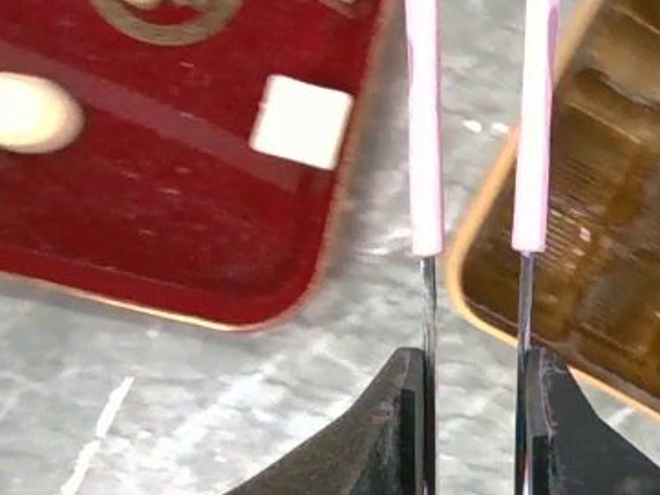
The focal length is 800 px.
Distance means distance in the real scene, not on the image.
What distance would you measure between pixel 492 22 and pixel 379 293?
111 mm

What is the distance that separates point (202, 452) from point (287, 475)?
0.235 meters

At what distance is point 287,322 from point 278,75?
0.090 m

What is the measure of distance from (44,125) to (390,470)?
239 mm

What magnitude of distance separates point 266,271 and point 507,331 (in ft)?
0.332

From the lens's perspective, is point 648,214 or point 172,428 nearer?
point 648,214

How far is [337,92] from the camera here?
300 mm

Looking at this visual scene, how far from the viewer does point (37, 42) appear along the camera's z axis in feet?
1.024

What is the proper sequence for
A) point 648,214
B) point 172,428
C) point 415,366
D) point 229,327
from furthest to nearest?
point 172,428
point 229,327
point 648,214
point 415,366

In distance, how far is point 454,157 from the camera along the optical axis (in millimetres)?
300

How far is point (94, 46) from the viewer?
1.017 feet

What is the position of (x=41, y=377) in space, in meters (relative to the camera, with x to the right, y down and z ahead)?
(-0.103, 0.048, 0.320)

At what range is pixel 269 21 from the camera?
0.302m

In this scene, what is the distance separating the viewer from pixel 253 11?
0.303m

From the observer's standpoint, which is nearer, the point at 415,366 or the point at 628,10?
the point at 415,366

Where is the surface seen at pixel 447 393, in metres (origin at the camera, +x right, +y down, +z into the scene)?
(0.045, 0.057, 0.305)

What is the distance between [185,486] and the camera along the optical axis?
0.316 metres

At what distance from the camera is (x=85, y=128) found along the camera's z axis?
31.2 cm

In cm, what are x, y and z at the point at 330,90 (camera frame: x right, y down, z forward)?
(0.1, -5.5, 28.5)

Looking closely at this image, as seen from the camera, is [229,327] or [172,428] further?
[172,428]

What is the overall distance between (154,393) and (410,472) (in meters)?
0.219

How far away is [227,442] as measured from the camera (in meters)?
0.314

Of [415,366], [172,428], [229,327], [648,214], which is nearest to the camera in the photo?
[415,366]
